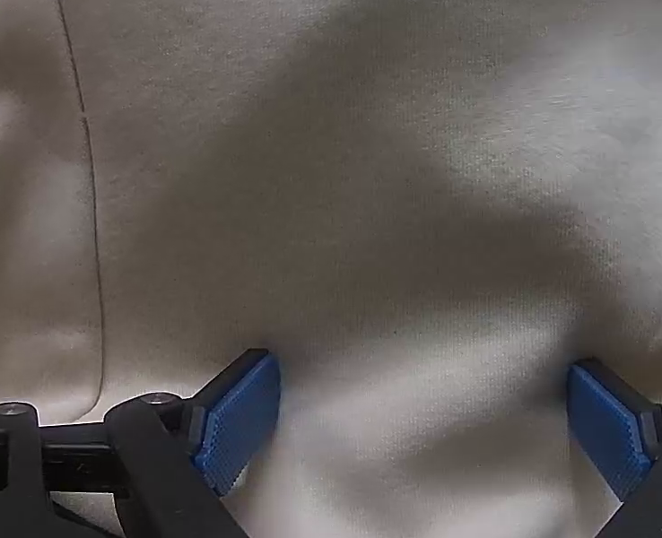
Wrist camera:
> Estimate the camera's range to the spot at pixel (349, 130). Answer in a sentence.
The distance between the lens and the spot at pixel (349, 130) is 13.6 cm.
> Estimate the camera's range to the spot at pixel (192, 43). Answer in a sentence.
The distance between the lens and the spot at pixel (192, 43) is 13.5 cm.
> Estimate the camera's range to the spot at pixel (524, 186). Answer in a sentence.
The distance between the lens and the spot at pixel (524, 186) is 13.3 cm.
> Estimate the camera's range to the spot at pixel (461, 102). Answer in a sentence.
The distance between the lens and the spot at pixel (461, 102) is 13.4 cm.
> Estimate the camera's range to the spot at pixel (172, 484). Answer in a sentence.
The distance between the lens and the spot at pixel (172, 484) is 8.1 cm.
> Estimate the camera's range to the spot at pixel (456, 100). Answer in a sentence.
The distance between the lens and the spot at pixel (456, 100) is 13.4 cm.
